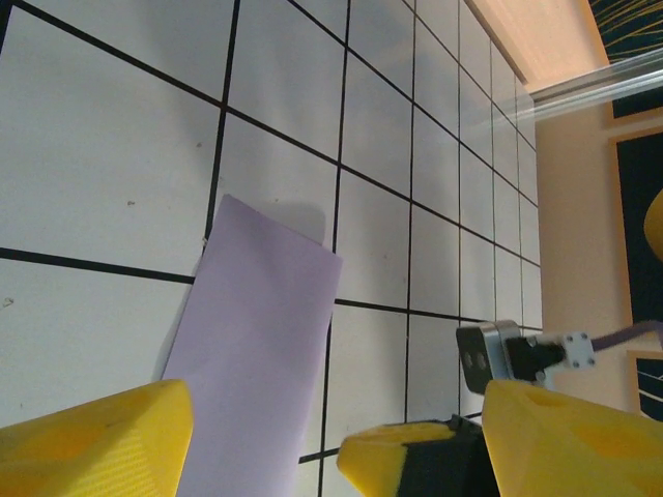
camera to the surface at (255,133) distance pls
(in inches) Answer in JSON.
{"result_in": 9.7}

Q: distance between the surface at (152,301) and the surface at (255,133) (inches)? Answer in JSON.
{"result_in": 4.6}

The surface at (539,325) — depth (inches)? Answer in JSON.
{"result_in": 24.6}

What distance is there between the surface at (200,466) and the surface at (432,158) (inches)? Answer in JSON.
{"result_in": 13.2}

